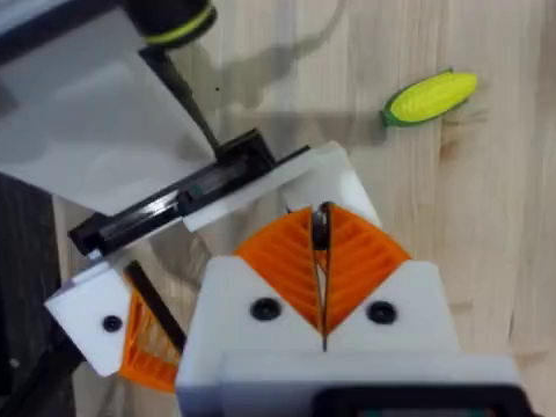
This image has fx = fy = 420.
camera proximity pixel (x=132, y=190) vs pixel (x=153, y=364) = Pixel (x=132, y=190).
camera proximity pixel (x=263, y=210) vs pixel (x=34, y=307) = Pixel (x=263, y=210).
camera proximity pixel (x=95, y=246) vs pixel (x=458, y=173) = Pixel (x=95, y=246).
